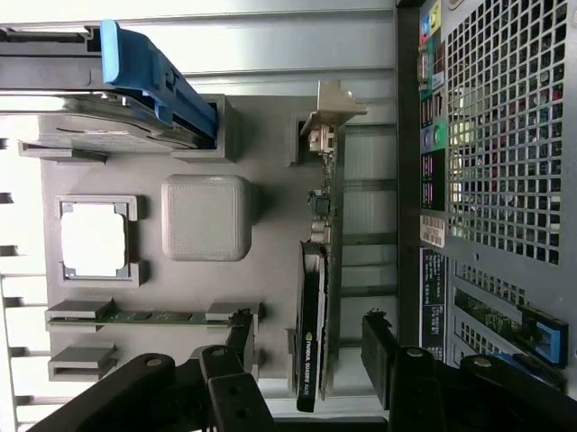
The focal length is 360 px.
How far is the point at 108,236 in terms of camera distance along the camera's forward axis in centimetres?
24.3

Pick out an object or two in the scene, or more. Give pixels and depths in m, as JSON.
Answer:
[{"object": "grey holder tray", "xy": [270, 180], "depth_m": 0.255}, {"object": "gpu", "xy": [322, 269], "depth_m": 0.185}]

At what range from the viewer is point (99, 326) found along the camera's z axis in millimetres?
241

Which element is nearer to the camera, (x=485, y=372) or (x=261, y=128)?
(x=485, y=372)

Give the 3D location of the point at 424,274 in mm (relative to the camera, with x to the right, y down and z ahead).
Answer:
(96, 39, 250)

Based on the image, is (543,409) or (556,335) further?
(556,335)

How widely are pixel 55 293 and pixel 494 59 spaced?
1.023 ft

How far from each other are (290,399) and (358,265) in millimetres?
117

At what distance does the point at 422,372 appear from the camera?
9.5 cm

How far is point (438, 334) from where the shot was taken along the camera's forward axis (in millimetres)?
254

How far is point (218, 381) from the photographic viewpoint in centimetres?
8.9

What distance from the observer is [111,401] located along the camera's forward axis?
81mm

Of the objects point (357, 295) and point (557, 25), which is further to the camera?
point (357, 295)

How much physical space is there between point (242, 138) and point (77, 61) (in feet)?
0.500

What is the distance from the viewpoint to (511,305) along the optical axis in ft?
0.490

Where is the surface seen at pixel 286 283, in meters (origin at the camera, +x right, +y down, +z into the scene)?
(-0.001, 0.047, 0.262)

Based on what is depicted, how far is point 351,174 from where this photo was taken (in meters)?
0.260
